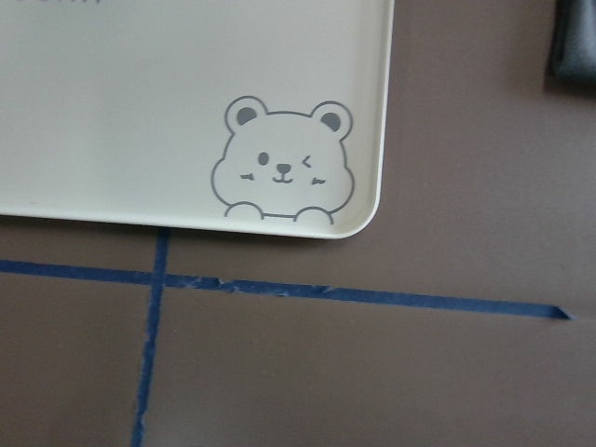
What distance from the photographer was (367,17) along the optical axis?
354 mm

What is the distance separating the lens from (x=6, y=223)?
13.51 inches

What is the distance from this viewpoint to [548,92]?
1.136 feet

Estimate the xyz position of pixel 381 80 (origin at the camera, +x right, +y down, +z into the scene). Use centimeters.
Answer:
(6.6, -11.3, 34.5)

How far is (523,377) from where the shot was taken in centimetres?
32.7

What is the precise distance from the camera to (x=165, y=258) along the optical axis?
1.111 feet

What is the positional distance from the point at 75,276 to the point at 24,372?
83mm

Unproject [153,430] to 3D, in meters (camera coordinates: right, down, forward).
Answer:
(-0.111, 0.159, 0.327)

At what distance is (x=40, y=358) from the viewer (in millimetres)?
333

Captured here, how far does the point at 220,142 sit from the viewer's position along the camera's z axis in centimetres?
34.6

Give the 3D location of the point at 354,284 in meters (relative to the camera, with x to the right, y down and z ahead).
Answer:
(0.043, 0.049, 0.335)

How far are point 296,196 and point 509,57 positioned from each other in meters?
0.208

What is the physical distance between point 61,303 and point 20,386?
0.233 ft

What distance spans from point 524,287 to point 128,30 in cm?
37.9

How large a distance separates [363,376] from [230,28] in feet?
0.979

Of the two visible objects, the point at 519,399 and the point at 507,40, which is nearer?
the point at 519,399

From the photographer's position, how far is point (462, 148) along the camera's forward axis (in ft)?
1.127

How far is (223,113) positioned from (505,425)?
325 millimetres

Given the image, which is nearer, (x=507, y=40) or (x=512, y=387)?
(x=512, y=387)

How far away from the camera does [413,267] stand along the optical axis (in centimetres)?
33.6
